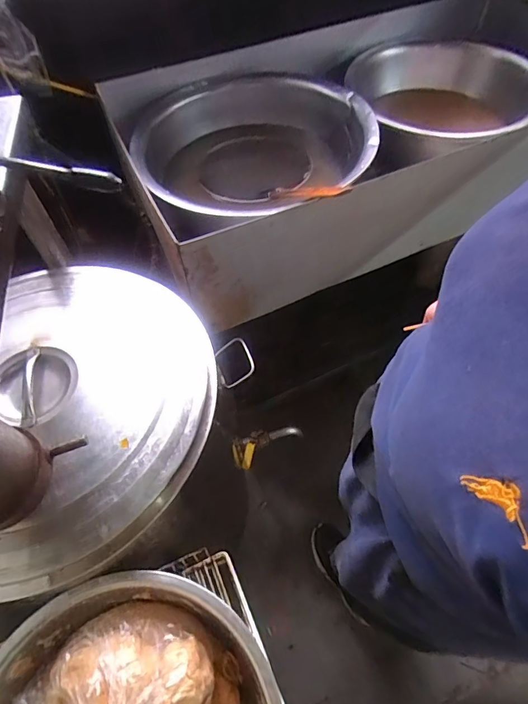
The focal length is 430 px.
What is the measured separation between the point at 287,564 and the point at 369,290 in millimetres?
968

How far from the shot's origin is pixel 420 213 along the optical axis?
0.914 meters

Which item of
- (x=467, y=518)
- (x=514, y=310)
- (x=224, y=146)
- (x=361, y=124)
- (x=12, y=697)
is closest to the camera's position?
(x=467, y=518)

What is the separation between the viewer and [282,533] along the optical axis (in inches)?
50.37

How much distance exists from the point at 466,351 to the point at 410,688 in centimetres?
116.6

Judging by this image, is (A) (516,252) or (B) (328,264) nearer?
(A) (516,252)

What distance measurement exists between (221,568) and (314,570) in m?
0.630

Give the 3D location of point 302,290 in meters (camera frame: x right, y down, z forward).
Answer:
(0.085, -0.136, 0.943)

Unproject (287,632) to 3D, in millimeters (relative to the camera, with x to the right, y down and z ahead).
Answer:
(62, 752, 1142)

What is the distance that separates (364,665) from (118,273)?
112.2cm

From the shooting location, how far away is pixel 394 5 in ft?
3.681

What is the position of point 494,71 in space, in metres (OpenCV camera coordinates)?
(0.598, -0.727, 1.106)

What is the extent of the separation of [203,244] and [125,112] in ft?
1.848

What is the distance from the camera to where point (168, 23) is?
3.208 ft

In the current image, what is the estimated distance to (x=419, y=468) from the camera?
0.272 meters

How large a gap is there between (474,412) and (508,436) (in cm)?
2.9

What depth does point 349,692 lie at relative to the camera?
1065 millimetres

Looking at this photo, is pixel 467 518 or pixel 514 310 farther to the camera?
pixel 514 310

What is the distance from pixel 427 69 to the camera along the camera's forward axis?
118.7 cm

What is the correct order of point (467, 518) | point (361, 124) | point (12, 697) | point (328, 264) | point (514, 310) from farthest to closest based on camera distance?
point (361, 124), point (328, 264), point (12, 697), point (514, 310), point (467, 518)

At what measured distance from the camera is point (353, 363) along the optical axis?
1.422m

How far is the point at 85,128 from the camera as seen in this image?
990mm

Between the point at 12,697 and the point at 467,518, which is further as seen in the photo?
the point at 12,697
